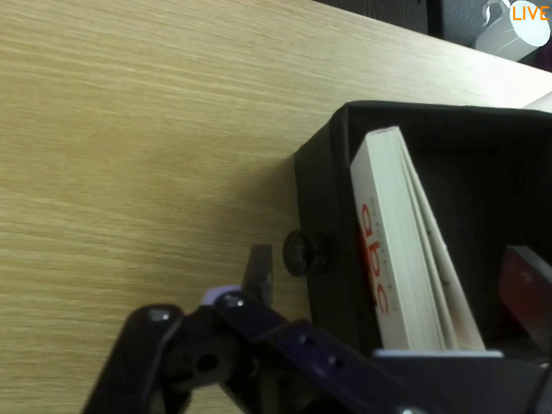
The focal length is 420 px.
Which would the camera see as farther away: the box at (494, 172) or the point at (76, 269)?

the box at (494, 172)

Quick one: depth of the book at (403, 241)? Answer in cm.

approx. 14.7 centimetres

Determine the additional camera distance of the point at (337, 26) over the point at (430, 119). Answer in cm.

approx. 6.6 centimetres

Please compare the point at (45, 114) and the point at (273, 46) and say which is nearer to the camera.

the point at (45, 114)

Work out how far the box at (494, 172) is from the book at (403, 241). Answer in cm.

approx. 18.5 centimetres

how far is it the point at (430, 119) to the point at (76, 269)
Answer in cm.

approx. 19.5 centimetres

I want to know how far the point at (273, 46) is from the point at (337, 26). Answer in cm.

approx. 5.2 centimetres

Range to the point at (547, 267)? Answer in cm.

approx. 13.0 centimetres

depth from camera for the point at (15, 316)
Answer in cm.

approx. 19.7 centimetres

